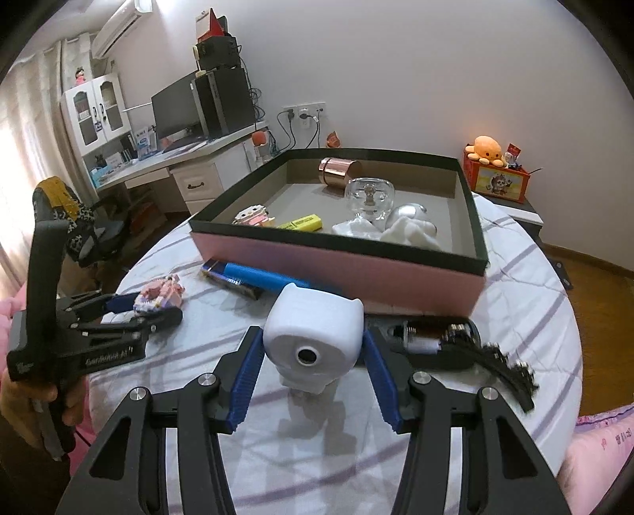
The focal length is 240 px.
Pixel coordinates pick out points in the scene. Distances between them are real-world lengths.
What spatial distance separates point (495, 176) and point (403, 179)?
0.89 m

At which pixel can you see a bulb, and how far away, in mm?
(432, 343), 141 mm

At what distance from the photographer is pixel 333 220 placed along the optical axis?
0.28 m

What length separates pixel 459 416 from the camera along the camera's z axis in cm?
6.0

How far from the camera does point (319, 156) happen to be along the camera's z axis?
0.35 meters

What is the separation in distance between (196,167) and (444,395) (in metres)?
1.15

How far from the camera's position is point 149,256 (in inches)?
11.83

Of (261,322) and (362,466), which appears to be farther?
(261,322)

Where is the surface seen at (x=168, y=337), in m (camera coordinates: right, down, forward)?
(-0.130, 0.060, 0.188)

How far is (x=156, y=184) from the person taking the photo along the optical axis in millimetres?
1877

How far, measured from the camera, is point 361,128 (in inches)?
42.84

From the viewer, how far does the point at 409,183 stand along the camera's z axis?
0.32m

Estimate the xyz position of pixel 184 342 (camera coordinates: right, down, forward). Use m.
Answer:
(-0.110, 0.061, 0.184)

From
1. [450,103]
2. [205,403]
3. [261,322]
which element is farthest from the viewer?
[450,103]

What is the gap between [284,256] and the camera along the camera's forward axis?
19.7cm

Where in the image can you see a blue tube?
(262,277)

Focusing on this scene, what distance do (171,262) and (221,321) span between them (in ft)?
0.46

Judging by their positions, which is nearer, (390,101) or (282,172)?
(282,172)

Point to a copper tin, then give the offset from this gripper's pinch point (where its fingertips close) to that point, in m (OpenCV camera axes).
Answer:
(339,170), offset (0.035, -0.172, 0.181)

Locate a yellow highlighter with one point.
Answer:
(301, 224)

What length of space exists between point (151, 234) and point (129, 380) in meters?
2.30
